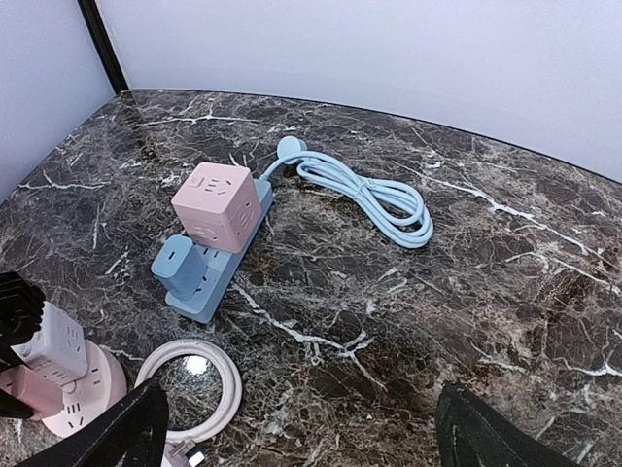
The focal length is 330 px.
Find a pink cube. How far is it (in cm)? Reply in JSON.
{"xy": [217, 206], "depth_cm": 27.7}
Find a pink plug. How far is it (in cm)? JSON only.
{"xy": [46, 406], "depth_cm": 17.5}
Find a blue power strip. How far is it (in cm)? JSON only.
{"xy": [178, 268], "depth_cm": 26.3}
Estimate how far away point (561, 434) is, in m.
0.193
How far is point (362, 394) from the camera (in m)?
0.250
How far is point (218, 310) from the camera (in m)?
0.312
